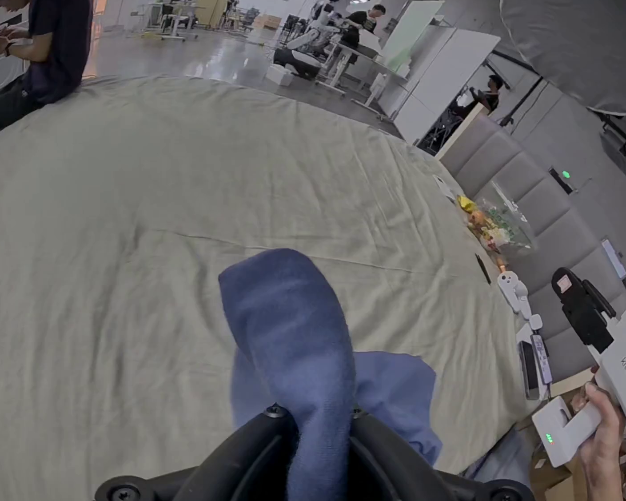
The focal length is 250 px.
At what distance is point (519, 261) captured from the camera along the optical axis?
2.295ft

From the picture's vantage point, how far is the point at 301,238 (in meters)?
0.39

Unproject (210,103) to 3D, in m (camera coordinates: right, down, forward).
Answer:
(-0.279, -0.415, 0.597)

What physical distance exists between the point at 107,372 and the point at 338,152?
676 millimetres

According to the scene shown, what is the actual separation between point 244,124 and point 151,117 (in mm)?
228

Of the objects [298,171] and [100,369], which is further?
[298,171]

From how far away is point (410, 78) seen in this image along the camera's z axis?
113.88 inches

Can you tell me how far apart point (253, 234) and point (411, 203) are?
465mm

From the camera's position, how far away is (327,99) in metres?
2.83

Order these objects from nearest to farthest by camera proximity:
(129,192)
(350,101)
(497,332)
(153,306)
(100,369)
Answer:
1. (100,369)
2. (153,306)
3. (129,192)
4. (497,332)
5. (350,101)

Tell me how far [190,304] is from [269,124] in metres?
0.54

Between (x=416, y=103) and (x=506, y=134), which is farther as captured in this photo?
(x=416, y=103)

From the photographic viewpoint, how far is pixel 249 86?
7.445 ft

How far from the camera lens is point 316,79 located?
3.27 meters

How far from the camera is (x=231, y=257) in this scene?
12.66 inches

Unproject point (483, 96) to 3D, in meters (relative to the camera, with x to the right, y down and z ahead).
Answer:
(2.474, -2.412, 2.800)

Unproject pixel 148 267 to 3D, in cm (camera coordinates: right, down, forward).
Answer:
(-19.7, 1.5, 26.3)

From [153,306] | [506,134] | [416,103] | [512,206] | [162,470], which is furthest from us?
[416,103]

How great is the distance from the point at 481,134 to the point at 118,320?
4.302ft

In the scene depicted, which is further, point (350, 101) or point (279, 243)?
point (350, 101)

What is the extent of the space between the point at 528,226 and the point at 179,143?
0.89m

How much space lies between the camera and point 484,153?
880 millimetres

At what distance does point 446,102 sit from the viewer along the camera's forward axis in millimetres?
2149
